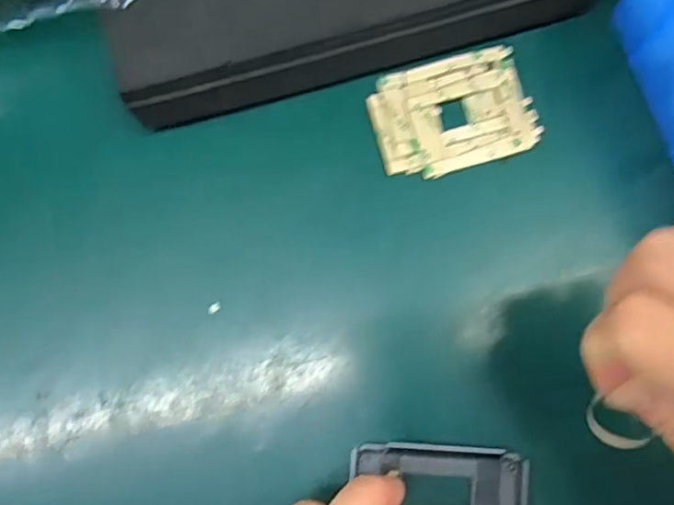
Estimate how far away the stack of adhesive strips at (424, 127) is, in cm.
27.4
